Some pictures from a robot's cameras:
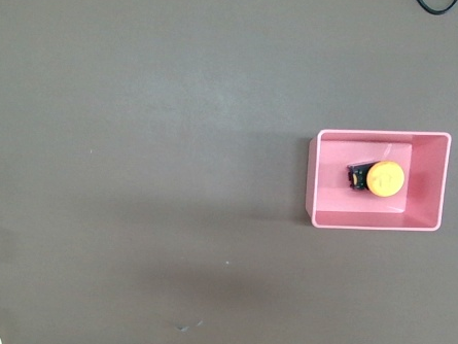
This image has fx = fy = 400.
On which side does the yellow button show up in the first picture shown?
Right
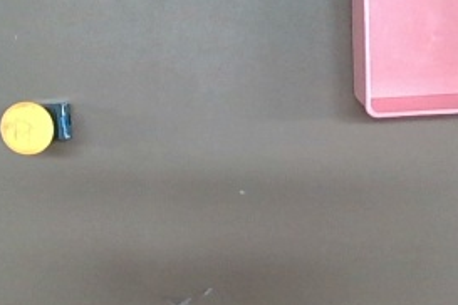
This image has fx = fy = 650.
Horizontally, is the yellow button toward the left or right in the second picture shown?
Left
